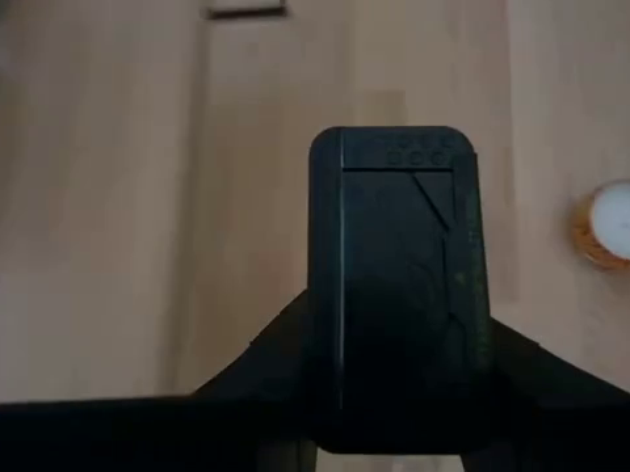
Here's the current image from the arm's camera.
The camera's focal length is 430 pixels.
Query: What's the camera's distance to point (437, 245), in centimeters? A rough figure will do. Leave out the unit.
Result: 7
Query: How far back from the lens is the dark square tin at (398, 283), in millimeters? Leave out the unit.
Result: 72
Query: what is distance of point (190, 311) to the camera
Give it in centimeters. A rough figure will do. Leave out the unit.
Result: 34
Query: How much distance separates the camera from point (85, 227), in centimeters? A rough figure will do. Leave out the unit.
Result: 37
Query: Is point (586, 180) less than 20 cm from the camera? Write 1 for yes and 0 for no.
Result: 0
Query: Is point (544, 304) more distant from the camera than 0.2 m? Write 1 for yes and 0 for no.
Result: 1
